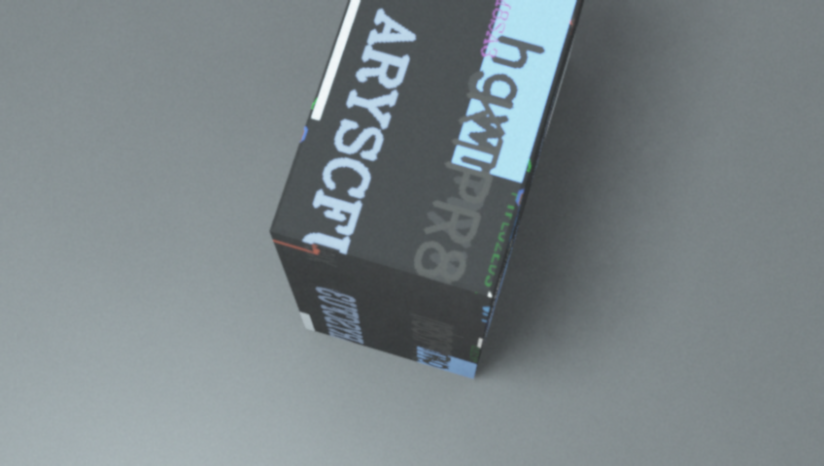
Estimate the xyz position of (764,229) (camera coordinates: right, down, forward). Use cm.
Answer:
(9.0, -0.1, 37.6)

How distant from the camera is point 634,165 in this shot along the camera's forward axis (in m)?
0.381

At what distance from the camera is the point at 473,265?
0.905ft

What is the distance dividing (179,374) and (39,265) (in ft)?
0.151

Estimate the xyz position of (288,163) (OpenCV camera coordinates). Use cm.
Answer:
(-3.2, -1.8, 38.1)

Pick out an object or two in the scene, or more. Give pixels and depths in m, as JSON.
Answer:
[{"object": "box", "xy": [420, 170], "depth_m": 0.281}]

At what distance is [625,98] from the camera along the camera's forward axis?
38.6cm

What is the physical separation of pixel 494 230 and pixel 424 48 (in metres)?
0.039

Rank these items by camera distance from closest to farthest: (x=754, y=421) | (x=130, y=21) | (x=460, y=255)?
(x=460, y=255), (x=754, y=421), (x=130, y=21)

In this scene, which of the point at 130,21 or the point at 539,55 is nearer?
the point at 539,55

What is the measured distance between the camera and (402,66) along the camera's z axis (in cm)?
28.6

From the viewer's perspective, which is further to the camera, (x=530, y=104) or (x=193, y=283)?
(x=193, y=283)

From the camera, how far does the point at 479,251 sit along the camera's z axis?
277mm

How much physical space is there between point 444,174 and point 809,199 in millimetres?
137

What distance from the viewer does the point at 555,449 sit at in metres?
0.362

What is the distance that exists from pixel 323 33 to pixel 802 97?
12.6 centimetres

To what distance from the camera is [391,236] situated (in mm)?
277

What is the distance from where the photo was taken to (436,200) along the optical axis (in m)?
0.279
